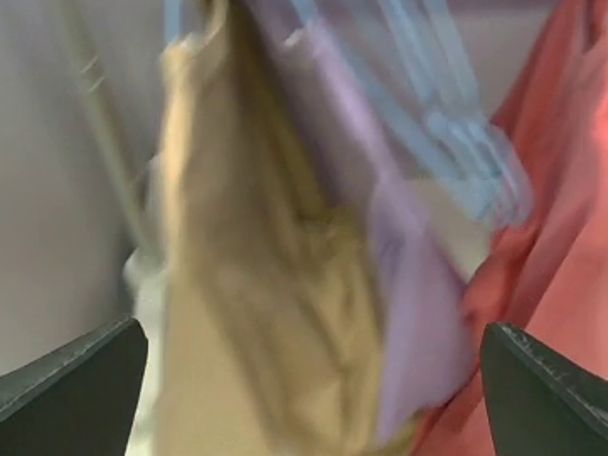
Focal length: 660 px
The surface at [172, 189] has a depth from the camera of 13.7 in.
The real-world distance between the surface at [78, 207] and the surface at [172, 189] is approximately 12.9 in.
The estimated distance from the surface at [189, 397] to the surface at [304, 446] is 6.1 in.
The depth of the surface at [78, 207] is 25.2 in.
